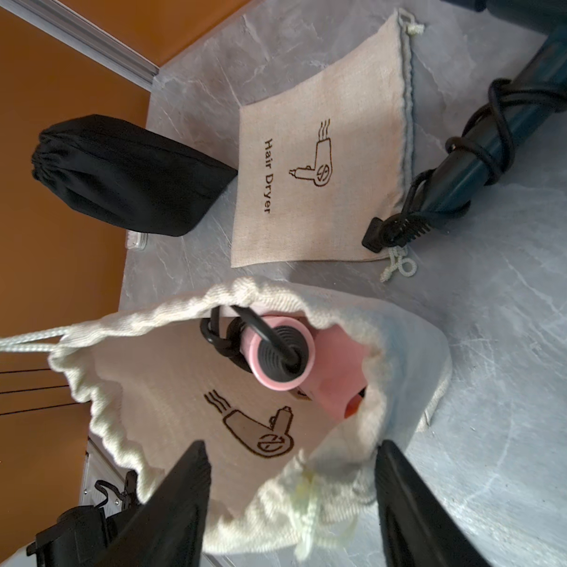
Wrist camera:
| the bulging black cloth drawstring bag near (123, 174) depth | 37.9 cm |
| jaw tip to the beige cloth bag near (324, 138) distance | 32.9 cm |
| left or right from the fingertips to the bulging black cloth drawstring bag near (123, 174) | left |
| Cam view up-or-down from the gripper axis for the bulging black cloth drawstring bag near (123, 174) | up |
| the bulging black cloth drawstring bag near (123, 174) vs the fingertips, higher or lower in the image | higher |
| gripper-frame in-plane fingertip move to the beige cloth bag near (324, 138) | 3.4 cm to the right, 5.8 cm up |
